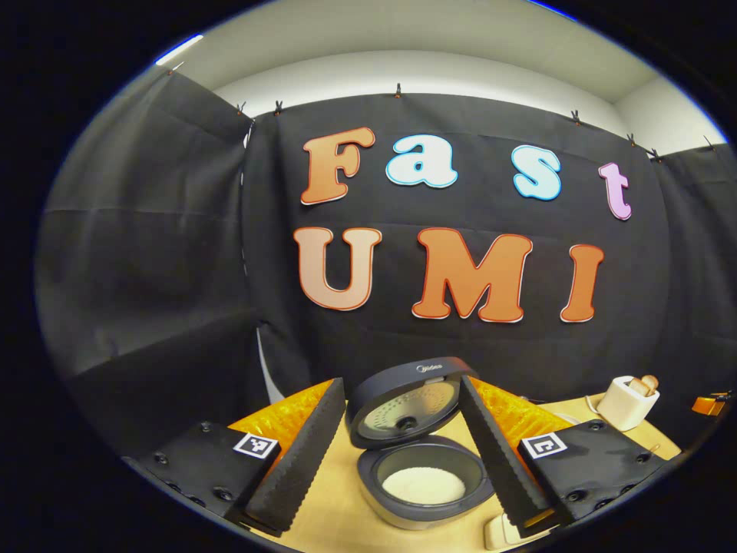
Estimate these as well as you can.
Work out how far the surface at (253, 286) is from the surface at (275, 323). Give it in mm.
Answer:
roughly 191 millimetres
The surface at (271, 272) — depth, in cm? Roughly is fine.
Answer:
roughly 92 centimetres
